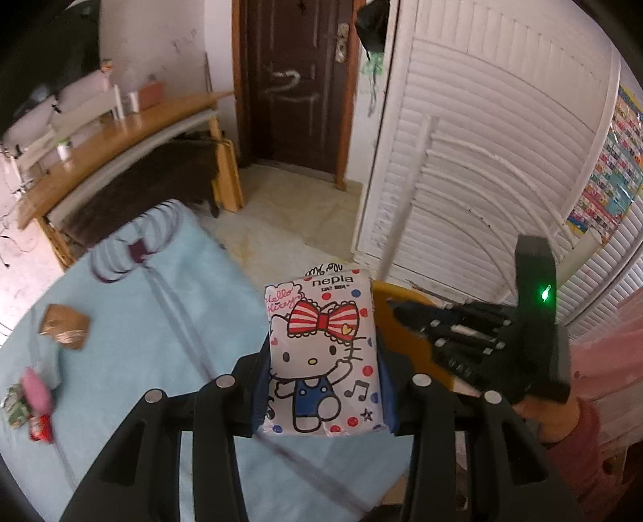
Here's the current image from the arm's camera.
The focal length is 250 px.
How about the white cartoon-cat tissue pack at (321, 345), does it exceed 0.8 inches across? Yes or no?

Yes.

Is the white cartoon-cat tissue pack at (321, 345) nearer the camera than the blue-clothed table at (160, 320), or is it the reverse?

Should be the white cartoon-cat tissue pack.

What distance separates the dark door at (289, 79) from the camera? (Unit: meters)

Maybe 1.221 meters.

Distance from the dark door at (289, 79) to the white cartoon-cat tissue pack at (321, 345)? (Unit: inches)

My estimate is 67.6 inches.

